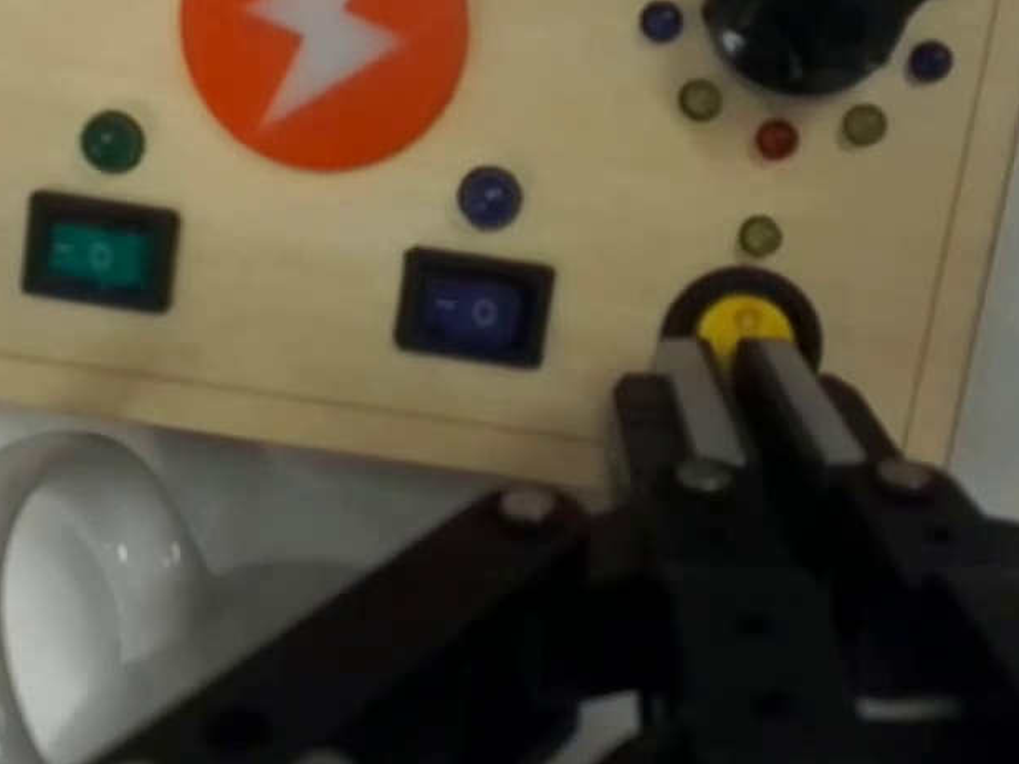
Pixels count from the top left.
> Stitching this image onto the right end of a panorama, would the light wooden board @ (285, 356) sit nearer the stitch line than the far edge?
yes
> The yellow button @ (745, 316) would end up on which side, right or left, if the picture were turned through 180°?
left
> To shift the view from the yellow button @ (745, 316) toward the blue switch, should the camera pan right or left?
left
